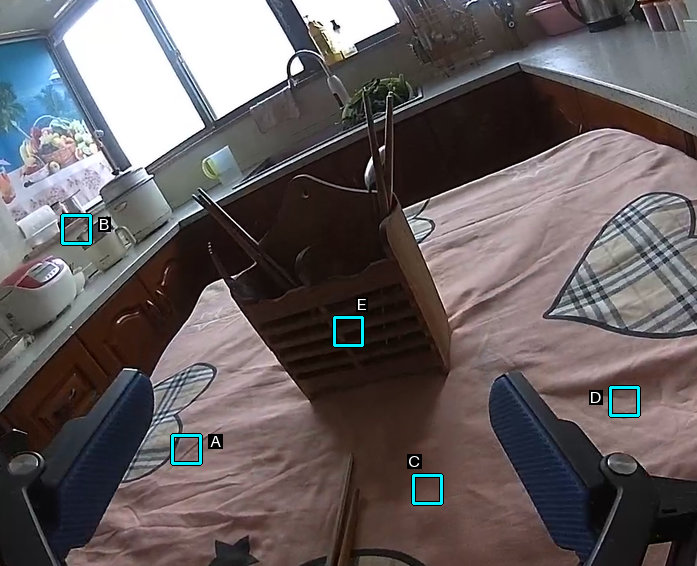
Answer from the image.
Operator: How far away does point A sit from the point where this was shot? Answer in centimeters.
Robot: 40.5cm
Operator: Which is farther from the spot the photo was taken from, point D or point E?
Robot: Point E
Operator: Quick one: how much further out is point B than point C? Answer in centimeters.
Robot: 145.3cm
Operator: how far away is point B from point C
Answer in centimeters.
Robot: 199.4cm
